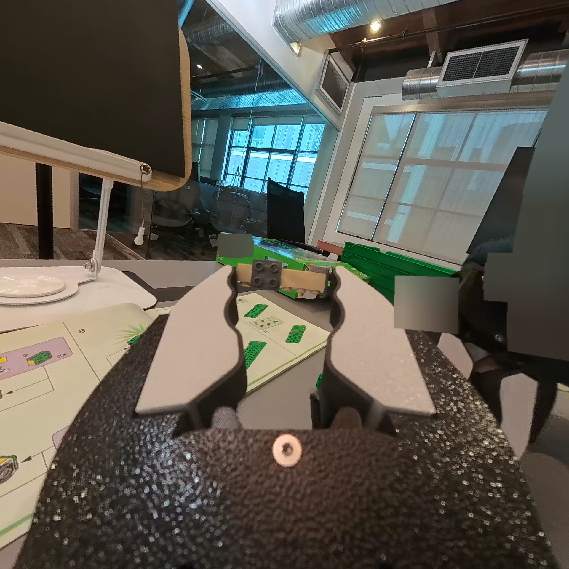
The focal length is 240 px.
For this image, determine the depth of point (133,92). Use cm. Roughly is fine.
28 centimetres

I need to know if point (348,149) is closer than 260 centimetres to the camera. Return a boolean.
False

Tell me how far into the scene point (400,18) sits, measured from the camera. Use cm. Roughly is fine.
273 centimetres

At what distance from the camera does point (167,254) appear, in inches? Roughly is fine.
113 inches

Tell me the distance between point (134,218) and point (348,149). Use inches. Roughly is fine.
147 inches

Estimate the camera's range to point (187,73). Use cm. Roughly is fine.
33 centimetres

